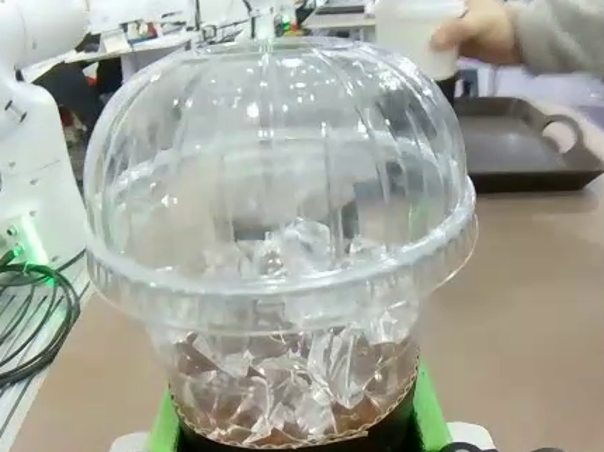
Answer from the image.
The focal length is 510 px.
Prompt: What's the depth to the spot at pixel (600, 117) in centimeters? No need to be exact. Return JSON.
Response: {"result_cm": 329}

Prompt: What is the depth value of the spot at pixel (212, 28) in centimeters? No need to be exact. Return JSON.
Response: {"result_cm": 251}

Prompt: Based on this photo, what's the distance between the spot at pixel (325, 197) and the spot at pixel (600, 117) in centimeters? No need to be exact. Return JSON.
Response: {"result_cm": 399}

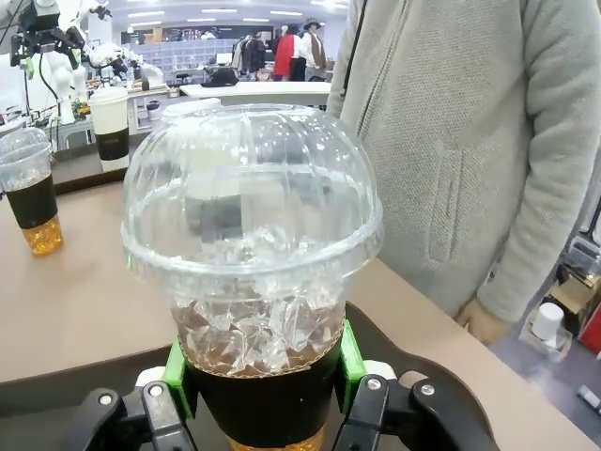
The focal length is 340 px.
Prompt: What's the depth to the spot at pixel (65, 109) in centimeters? No need to be exact. Return JSON.
Response: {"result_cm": 187}

Prompt: What is the depth value of the spot at pixel (444, 419) in centimeters? No need to be exact. Return JSON.
Response: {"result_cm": 8}

Prompt: Based on this photo, what's the distance between the spot at pixel (355, 423) and the spot at pixel (183, 48) in centimeters? No need to be exact. Return JSON.
Response: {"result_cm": 619}

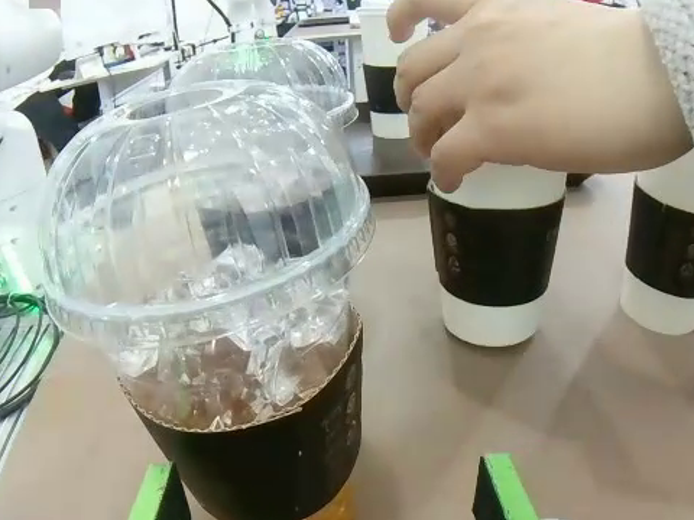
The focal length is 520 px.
Prompt: What's the depth to the spot at pixel (103, 70) in centimeters? No need to be exact. Return JSON.
Response: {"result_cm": 195}

Prompt: What is the depth value of the spot at pixel (194, 406) in centimeters? No need to be exact. Return JSON.
Response: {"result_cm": 12}

Prompt: Based on this photo, what's the distance between the spot at pixel (194, 406) and the spot at pixel (103, 70) in centimeters? No need to be exact. Return JSON.
Response: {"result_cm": 224}

